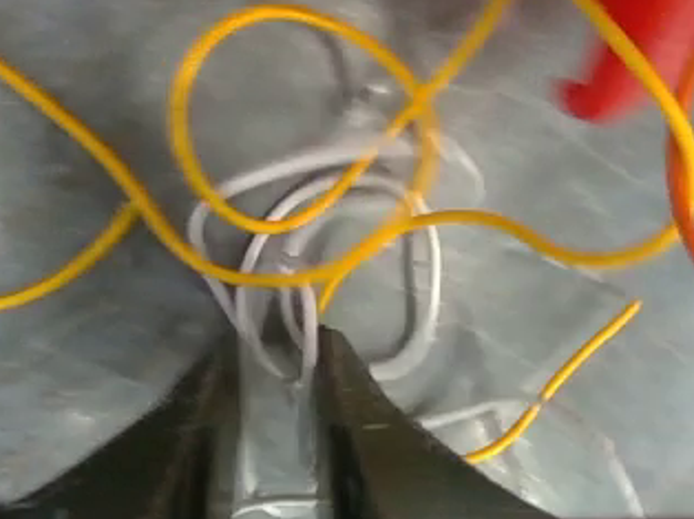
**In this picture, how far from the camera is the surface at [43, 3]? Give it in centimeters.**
12.5cm

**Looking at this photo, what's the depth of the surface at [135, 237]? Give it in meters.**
0.141m

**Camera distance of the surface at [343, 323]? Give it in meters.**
0.156m

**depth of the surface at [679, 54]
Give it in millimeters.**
107mm

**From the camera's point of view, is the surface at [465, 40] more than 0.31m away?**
No

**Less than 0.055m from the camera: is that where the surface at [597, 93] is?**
No

